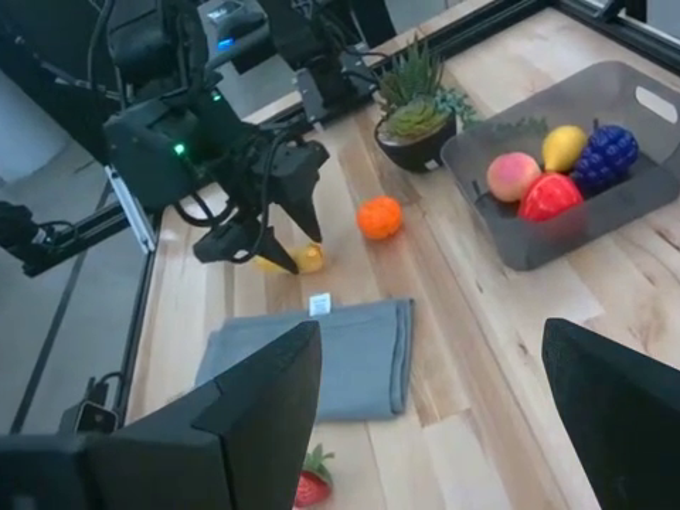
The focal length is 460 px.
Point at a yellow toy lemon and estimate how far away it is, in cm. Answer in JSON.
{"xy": [565, 140], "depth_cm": 45.6}
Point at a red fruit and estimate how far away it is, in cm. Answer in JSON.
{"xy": [553, 196], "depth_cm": 40.2}
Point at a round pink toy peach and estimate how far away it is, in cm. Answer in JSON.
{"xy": [512, 174], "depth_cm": 45.3}
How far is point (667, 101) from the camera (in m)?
0.40
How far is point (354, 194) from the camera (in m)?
0.61
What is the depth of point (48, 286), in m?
2.61
